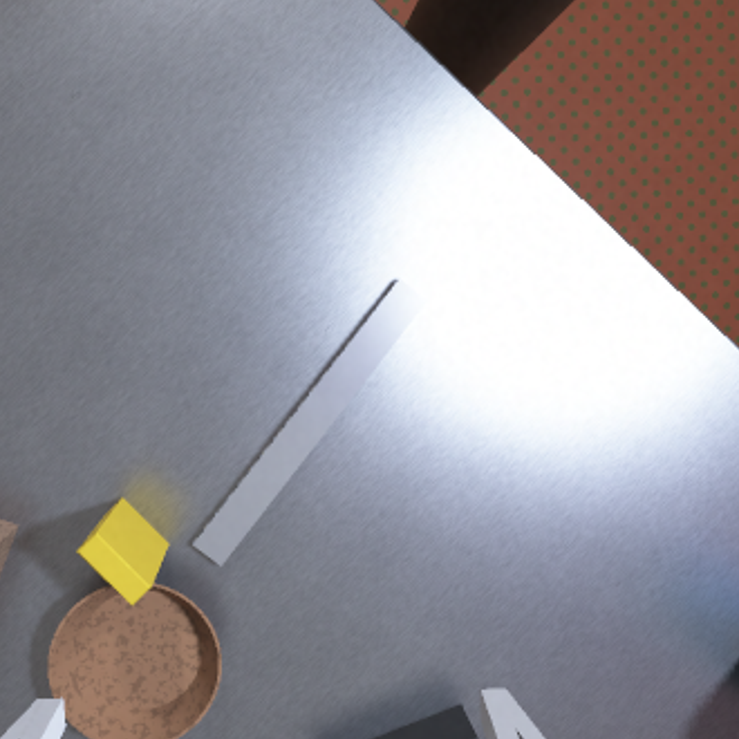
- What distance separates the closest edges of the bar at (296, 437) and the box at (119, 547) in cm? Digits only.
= 1.3
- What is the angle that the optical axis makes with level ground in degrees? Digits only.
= 82
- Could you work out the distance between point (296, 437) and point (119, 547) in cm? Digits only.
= 11.0
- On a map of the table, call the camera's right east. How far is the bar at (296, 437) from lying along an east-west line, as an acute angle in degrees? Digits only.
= 52
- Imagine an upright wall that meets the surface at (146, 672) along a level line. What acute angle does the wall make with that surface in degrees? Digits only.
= 90
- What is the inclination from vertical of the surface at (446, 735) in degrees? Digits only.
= 1
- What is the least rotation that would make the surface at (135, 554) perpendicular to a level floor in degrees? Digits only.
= 1
